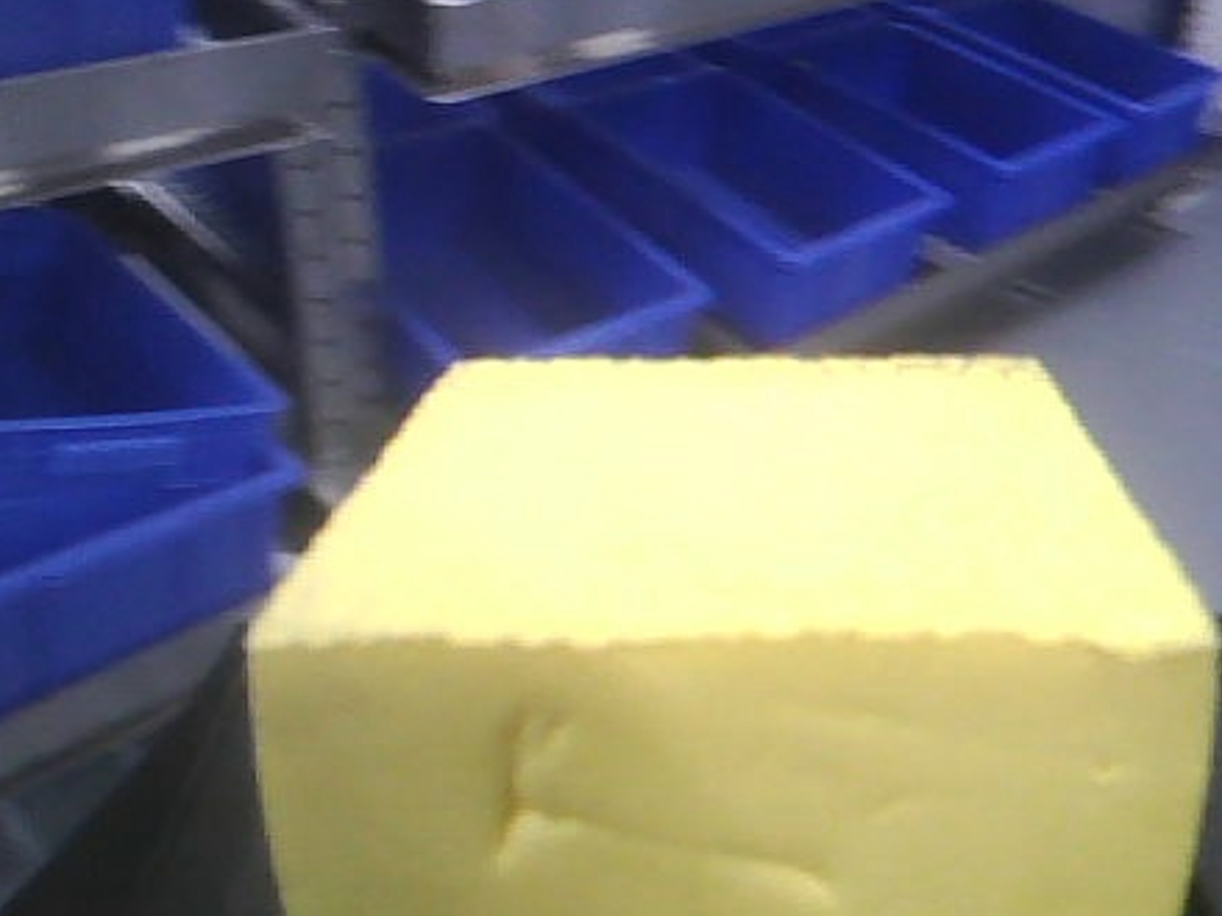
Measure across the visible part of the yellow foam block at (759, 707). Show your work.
Physical size ≈ 5.7 cm
Endpoints: (251, 707), (1217, 707)
Apparent size = 1217 − 251 = 966 px
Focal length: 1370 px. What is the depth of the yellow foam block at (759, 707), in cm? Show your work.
Depth = focal length × physical size ÷ apparent size = 1370 × 5.7 ÷ 966 = 8.1 cm
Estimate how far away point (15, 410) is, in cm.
141.2
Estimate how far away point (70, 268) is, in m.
1.43
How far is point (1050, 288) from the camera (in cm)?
270.2
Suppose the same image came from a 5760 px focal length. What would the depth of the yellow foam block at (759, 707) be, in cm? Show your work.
Depth = focal length × physical size ÷ apparent size = 5760 × 5.7 ÷ 966 = 34.0 cm
